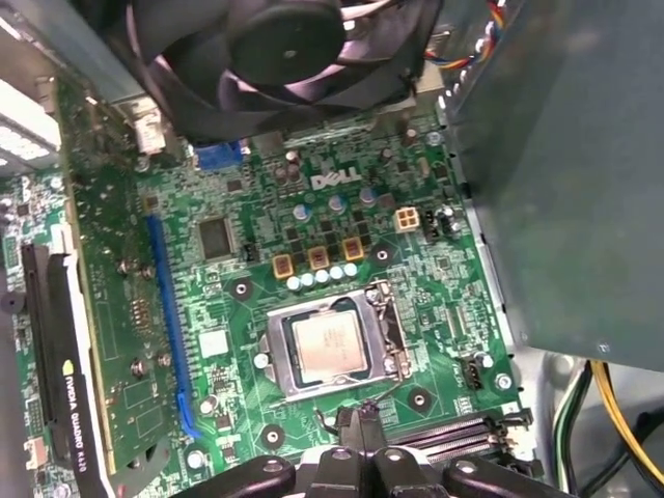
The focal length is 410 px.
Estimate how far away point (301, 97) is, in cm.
16.4
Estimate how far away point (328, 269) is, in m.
0.212
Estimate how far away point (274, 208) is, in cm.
22.0
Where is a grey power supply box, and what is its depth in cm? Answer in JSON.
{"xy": [571, 187], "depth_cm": 14.2}
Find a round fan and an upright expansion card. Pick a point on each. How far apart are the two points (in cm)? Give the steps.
Round fan: at (281, 43), depth ≈ 12.1 cm
Upright expansion card: at (62, 385), depth ≈ 13.8 cm
Offset across the image ≈ 13.2 cm
Depth offset = 13.8 - 12.1 = 1.7 cm
Total distance = sqrt(offset across the image^2 + depth offset^2) = sqrt(13.2^2 + 1.7^2) = 13.3 cm
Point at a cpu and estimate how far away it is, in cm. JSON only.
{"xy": [330, 346], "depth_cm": 20.2}
